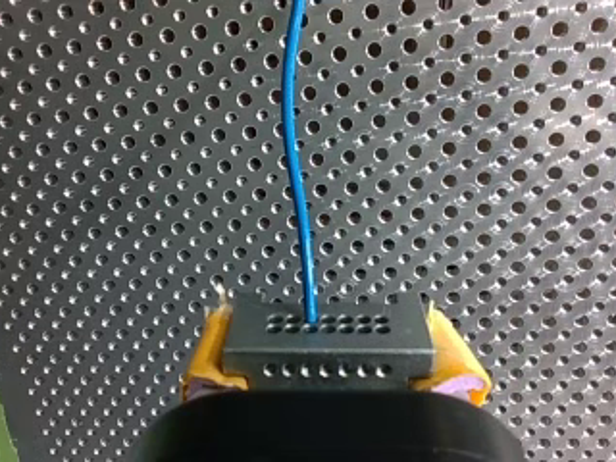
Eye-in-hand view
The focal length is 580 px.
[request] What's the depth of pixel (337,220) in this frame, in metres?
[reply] Close to 0.372 m.
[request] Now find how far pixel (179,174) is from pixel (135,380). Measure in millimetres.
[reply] Close to 175 mm.
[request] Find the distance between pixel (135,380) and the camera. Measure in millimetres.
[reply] Somewhere near 448 mm.
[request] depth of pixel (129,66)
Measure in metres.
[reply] That's 0.357 m.
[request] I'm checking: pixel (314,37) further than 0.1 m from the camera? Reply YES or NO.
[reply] YES
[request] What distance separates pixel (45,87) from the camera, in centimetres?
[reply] Its depth is about 37.0 cm.
